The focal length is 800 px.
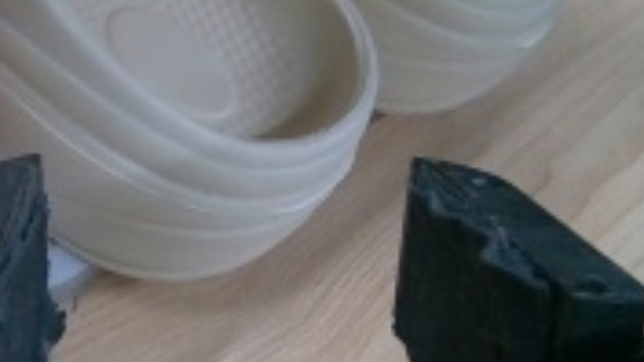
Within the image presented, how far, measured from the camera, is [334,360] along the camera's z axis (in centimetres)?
22.4

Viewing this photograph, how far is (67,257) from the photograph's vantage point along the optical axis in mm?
190

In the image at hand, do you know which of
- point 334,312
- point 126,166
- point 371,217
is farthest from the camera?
point 371,217

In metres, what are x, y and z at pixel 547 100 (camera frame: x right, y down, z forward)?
(0.084, -0.031, 0.338)

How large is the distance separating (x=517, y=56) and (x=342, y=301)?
9.0 centimetres

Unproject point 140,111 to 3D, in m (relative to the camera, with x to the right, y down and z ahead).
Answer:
(-0.037, -0.014, 0.159)

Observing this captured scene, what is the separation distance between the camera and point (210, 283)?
0.718 ft

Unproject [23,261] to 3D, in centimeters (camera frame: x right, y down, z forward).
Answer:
(-3.4, 0.9, 8.6)

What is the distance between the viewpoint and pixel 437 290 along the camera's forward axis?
0.321ft

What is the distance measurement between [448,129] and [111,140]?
16.4 cm

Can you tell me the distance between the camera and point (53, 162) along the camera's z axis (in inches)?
6.70

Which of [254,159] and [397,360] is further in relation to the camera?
[397,360]

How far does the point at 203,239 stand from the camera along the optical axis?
17.6 centimetres

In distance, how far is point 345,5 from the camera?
201 mm

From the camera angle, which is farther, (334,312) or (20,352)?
(334,312)

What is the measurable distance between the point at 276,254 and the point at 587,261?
15.7 centimetres

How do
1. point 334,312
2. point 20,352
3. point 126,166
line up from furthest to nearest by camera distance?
point 334,312
point 126,166
point 20,352

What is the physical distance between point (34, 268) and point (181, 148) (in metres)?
0.07

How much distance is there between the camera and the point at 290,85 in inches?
8.02

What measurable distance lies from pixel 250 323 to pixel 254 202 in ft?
0.19

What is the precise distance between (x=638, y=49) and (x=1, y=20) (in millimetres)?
304

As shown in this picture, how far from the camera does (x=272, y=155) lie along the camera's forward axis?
166 mm

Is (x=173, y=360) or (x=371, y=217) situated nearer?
(x=173, y=360)
